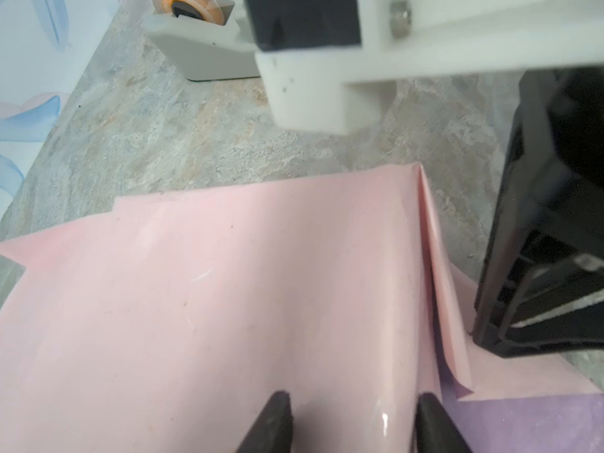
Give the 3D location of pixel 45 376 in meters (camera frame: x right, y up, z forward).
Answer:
(-0.103, -0.057, 0.165)

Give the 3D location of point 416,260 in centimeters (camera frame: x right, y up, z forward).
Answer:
(3.2, -0.9, 9.2)

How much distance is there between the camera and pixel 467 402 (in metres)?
0.132

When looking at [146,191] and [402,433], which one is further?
[146,191]

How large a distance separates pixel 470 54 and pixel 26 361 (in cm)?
20.8

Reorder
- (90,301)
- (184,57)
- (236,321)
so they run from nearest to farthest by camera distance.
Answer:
(236,321) < (90,301) < (184,57)

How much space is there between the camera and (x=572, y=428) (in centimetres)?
11.6

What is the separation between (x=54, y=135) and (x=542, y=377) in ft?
1.615

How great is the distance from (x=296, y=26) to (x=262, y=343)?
0.265 feet

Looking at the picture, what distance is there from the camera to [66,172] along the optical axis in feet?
1.258

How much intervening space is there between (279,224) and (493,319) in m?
0.076

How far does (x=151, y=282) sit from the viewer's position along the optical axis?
0.492ft

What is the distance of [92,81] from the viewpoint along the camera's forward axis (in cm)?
42.3

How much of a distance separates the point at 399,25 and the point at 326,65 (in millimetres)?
18

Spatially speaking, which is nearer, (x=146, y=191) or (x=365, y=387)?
(x=365, y=387)

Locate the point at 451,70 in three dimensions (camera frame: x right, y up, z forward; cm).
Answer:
(3.1, 3.0, 6.5)

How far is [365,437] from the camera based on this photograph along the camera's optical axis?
8.1cm

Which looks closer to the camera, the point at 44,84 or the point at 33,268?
the point at 33,268

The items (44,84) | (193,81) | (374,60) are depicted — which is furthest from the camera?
(44,84)

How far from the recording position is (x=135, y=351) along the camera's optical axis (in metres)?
0.141

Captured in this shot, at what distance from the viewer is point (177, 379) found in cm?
12.3

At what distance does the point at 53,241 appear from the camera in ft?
0.649

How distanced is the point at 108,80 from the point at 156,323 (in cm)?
35.4
